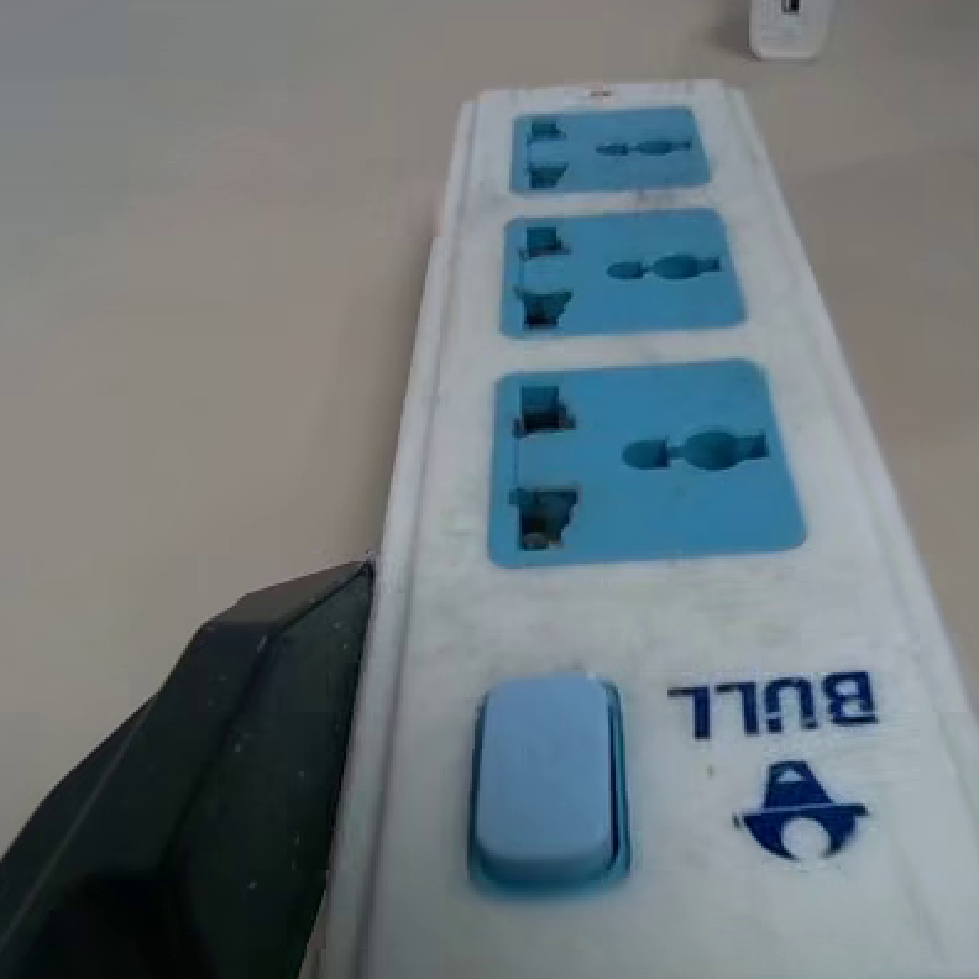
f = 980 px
Between saying the power strip is on the photo's right and saying it is on the photo's left, which is the mistake, the second or the first? the second
Which way should the power strip be pushed to move it toward the nearest side edge of the photo, left or right? right
